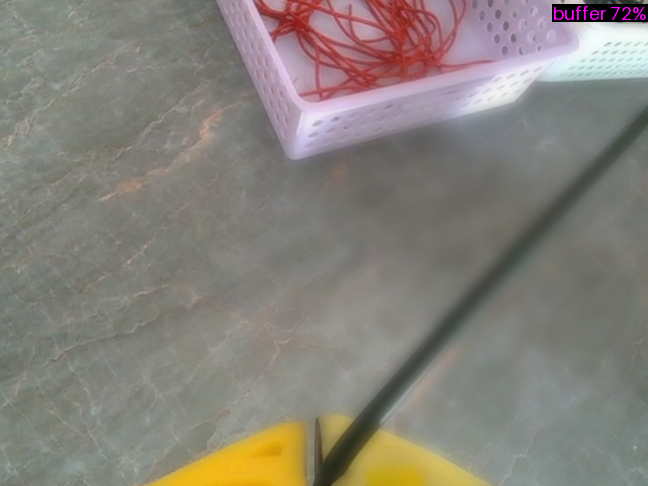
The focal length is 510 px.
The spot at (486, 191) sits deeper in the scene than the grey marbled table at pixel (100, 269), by 9.4 cm.
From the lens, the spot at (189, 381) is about 32.9 cm away.
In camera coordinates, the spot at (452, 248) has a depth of 41.0 cm.
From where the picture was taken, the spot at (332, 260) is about 38.4 cm away.
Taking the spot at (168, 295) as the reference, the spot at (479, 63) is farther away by 12.8 cm.
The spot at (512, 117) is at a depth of 47.9 cm.
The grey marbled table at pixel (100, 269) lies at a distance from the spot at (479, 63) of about 37.6 cm.
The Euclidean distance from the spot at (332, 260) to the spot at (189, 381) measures 13.5 cm.
